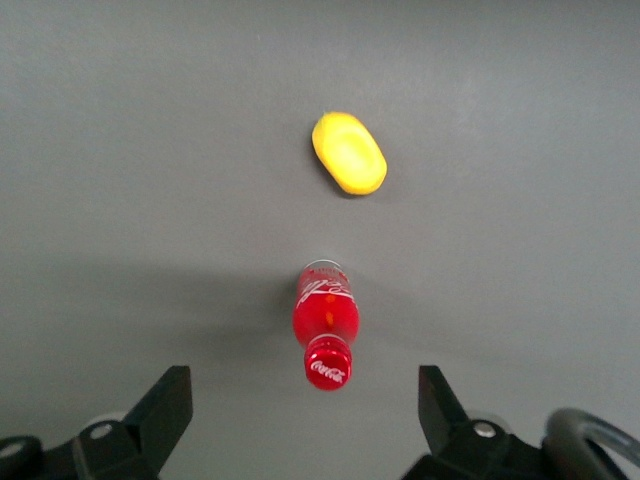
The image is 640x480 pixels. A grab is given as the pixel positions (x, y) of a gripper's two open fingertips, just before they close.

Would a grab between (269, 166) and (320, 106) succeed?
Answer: No

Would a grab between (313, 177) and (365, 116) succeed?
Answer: Yes

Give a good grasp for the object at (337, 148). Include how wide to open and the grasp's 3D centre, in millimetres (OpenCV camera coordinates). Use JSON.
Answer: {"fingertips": [[318, 178], [375, 132]], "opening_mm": 70, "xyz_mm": [21, -82, 371]}

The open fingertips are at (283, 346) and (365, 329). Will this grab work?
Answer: Yes

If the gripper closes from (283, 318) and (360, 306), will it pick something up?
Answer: No

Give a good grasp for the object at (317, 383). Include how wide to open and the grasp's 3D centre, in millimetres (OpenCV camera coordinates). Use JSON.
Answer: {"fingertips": [[287, 352], [364, 343]], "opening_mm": 50, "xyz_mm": [1, 70, 250]}

